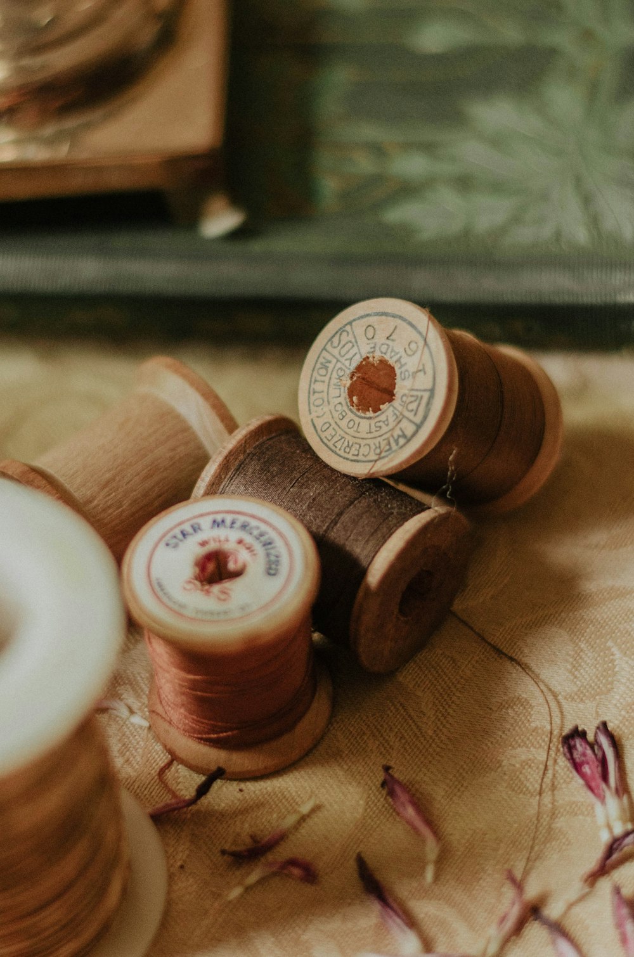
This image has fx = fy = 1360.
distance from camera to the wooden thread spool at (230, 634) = 18.7 cm
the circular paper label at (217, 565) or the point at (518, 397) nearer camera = the circular paper label at (217, 565)
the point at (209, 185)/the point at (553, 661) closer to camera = the point at (553, 661)
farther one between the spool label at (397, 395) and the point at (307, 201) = the point at (307, 201)
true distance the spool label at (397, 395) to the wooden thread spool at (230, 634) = 4.9 cm
